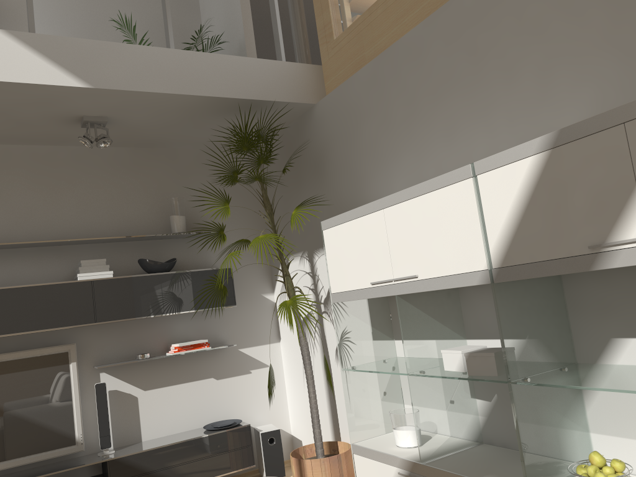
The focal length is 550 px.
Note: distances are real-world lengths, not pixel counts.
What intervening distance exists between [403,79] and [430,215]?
1.07 m

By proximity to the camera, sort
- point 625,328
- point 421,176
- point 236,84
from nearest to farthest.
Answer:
point 625,328 < point 421,176 < point 236,84

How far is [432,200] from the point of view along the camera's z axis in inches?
93.3

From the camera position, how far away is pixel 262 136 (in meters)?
3.70

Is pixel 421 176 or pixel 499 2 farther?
pixel 421 176

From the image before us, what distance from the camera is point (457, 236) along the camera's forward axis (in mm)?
2253

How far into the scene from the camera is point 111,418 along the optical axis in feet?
13.0

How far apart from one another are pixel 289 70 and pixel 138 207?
1.58 meters

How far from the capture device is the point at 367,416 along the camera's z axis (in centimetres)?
314

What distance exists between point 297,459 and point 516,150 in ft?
8.27

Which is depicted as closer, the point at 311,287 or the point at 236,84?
the point at 236,84

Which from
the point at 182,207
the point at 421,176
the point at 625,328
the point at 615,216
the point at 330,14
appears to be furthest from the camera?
the point at 182,207

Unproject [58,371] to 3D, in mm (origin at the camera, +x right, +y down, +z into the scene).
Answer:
(-1781, 908, 3773)

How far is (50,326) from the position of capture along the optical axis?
11.8 ft

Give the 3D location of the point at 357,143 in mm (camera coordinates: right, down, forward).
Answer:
(253, -611, 3529)

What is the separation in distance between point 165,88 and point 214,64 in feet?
1.28

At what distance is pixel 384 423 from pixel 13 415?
2.41 metres

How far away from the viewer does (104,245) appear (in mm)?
4137

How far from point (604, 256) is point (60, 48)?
3.00m

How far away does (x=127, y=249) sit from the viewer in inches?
166

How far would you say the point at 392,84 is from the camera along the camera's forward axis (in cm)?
318

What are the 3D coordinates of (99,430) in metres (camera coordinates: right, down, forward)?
(-1.51, 1.32, 3.80)
